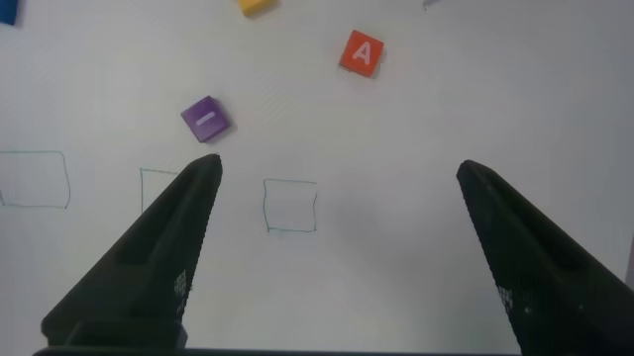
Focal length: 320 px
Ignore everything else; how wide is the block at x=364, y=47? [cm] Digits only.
3.1

